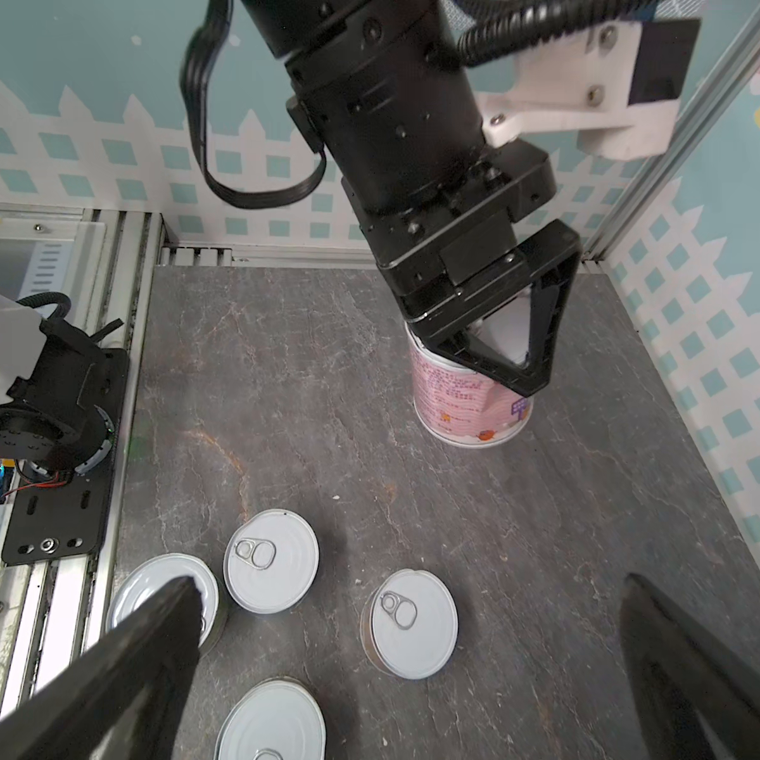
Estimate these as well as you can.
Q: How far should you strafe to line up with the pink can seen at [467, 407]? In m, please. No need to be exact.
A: 0.03 m to the right.
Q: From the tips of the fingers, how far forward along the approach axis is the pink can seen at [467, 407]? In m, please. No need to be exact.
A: 0.12 m.
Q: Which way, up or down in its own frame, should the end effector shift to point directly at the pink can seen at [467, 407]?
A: Down.
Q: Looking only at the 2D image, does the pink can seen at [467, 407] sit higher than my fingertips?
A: Yes.
